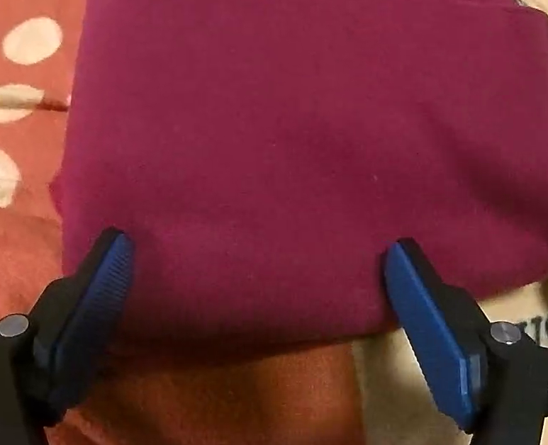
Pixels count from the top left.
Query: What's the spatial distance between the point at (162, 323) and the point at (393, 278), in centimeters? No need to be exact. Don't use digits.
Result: six centimetres
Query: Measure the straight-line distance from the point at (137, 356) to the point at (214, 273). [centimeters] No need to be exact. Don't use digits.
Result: three centimetres
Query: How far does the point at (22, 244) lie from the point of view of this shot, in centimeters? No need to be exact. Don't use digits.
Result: twelve centimetres
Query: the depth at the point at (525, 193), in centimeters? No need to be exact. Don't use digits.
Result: eleven centimetres
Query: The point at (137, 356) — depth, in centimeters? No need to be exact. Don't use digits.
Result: eleven centimetres
